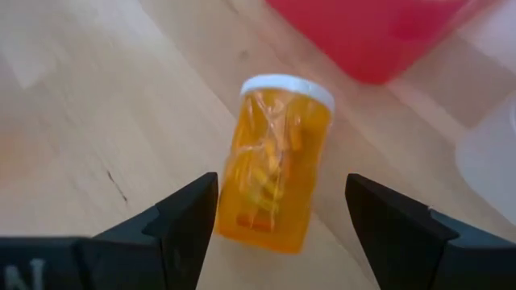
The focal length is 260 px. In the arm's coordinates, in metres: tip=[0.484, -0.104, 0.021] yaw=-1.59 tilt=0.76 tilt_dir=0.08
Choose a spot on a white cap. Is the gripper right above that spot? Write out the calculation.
White cap: pixel (288, 84)
Where the gripper would land: (282, 189)
Gap right in the image: about 0.003 m
Gap up in the image: about 0.043 m
Image right, in the arm's axes = (cos(yaw), sin(yaw)) = (cos(-1.59), sin(-1.59)) = (-0.019, -1.000)
Image up, in the arm's axes = (-sin(yaw), cos(yaw)) = (1.000, -0.019)
Move = gap right * image right + gap up * image up = 0.003 * (-0.019, -1.000) + 0.043 * (1.000, -0.019) = (0.043, -0.004) m
Goal = tip + move = (0.484, -0.104) + (0.043, -0.004) = (0.527, -0.108) m
Length of the move = sqrt(0.043^2 + (-0.004)^2) = 0.043 m
Lined up (within 0.02 m)? 0.043 >= 0.02, so no
